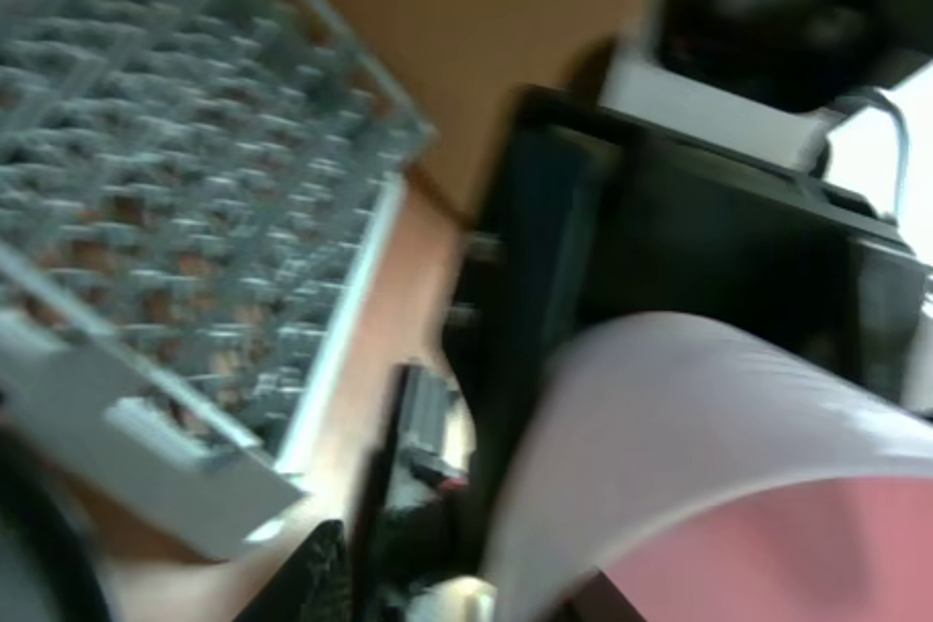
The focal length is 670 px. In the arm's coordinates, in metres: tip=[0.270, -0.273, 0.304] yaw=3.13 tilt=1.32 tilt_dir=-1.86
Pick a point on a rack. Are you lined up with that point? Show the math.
Rack: at (97, 217)
Going straight down, the gripper lands at: (436, 553)
Error right in the picture ≈ -0.018 m
Error up in the picture ≈ 0.310 m
Picture right, in the arm's axes = (cos(yaw), sin(yaw)) = (cos(3.13), sin(3.13)) = (-1.000, 0.012)
Picture up, in the arm's axes = (-sin(yaw), cos(yaw)) = (-0.012, -1.000)
Move = error right × picture right + error up × picture up = -0.018 × (-1.000, 0.012) + 0.310 × (-0.012, -1.000) = (0.014, -0.310) m
New position = tip + move = (0.270, -0.273) + (0.014, -0.310) = (0.284, -0.583) m
Distance to move = √(0.014² + (-0.310)²) = 0.310 m
Lined up (within 0.02 m)? 0.310 ≥ 0.02, so no
